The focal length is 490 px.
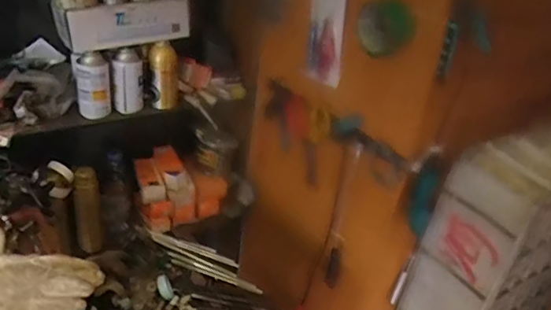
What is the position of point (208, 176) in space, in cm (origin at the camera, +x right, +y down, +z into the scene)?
(-18.1, 5.8, 131.1)

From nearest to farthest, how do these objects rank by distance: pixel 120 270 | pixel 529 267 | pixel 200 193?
pixel 120 270 < pixel 529 267 < pixel 200 193

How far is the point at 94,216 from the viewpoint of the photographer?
3.744 ft

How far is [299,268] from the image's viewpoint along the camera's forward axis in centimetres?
122.7

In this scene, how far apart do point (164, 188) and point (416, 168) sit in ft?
2.025

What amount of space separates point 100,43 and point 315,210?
581mm

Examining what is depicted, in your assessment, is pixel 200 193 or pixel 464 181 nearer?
pixel 464 181

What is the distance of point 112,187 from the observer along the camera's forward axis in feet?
4.086

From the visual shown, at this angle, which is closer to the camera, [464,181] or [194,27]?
[464,181]

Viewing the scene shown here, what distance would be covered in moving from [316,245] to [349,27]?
1.753 feet

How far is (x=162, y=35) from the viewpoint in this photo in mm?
1034

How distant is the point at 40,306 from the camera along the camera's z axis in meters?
0.704

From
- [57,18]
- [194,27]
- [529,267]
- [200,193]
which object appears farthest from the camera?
[200,193]

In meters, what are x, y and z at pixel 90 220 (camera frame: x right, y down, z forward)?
(-0.430, 0.153, 1.135)

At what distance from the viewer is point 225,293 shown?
2.949 ft

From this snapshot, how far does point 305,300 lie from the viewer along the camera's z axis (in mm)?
1258

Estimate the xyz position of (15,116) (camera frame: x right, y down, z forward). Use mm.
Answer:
(-514, -77, 963)

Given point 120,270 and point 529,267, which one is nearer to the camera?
point 120,270

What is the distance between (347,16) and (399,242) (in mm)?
495

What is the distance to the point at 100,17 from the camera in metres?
0.950

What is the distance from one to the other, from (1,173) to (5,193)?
0.220 ft

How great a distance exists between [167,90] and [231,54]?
0.210 metres

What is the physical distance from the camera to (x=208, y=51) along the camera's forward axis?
1.231 meters
